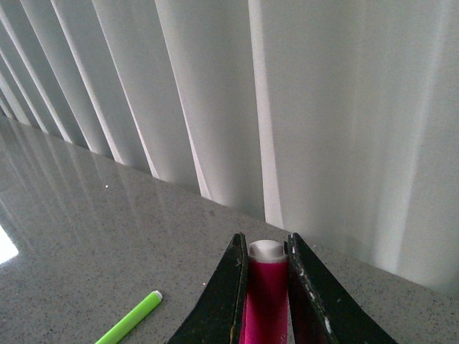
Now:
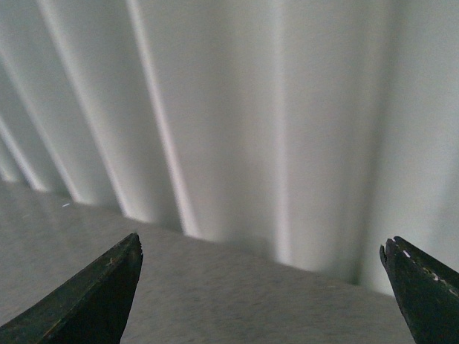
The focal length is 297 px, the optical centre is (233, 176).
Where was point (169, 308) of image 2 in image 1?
hidden
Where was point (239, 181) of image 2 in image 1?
[338, 168]
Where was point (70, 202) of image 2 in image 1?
[147, 177]
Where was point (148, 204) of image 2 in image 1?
[228, 186]
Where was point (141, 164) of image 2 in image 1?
[226, 141]
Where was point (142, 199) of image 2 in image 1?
[221, 179]
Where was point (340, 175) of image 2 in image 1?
out of view
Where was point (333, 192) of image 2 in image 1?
out of view
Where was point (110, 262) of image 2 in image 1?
on the gripper
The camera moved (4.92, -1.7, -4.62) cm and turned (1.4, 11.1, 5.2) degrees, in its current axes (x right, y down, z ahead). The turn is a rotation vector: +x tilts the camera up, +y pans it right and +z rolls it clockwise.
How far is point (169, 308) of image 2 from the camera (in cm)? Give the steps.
In image 1: hidden, so can't triangulate
Depth by eye ≈ 38.7 cm
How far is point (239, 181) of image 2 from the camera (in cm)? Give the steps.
In image 1: (338, 168)
Lens distortion: small
Corrected for the turn = (338, 168) rotated by (-1.4, -11.1, -5.2) degrees = (276, 169)
Parallax in x = 276 − 239 = 37 px
Pixels from centre = 276 − 233 = 43 px
Depth = (focal length × move right − pixels from centre × move ahead) / parallax = (297 × 4.92 − 43 × (-4.62)) / 37 = (1461.24 − (-198.66)) / 37 = 1659.9 / 37 = 44.9 cm
